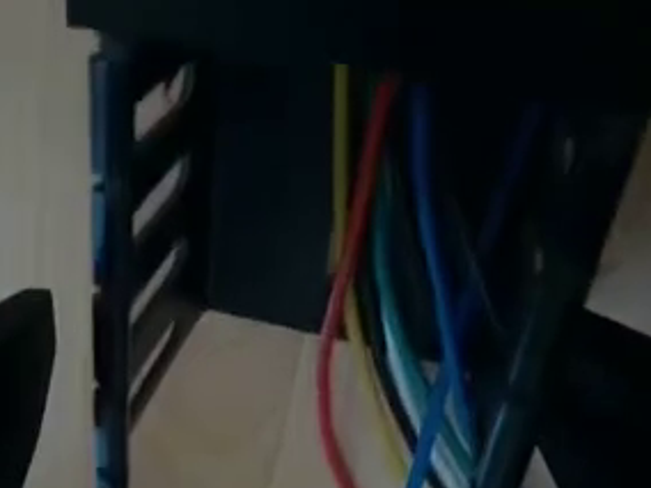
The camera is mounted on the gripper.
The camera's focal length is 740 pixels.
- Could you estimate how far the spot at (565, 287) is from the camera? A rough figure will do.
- approx. 7 cm
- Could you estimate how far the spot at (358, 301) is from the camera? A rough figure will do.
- approx. 12 cm
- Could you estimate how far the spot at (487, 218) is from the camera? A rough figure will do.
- approx. 11 cm
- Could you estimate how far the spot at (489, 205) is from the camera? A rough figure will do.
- approx. 11 cm
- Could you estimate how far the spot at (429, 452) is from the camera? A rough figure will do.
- approx. 13 cm
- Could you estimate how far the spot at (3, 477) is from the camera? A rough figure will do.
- approx. 8 cm
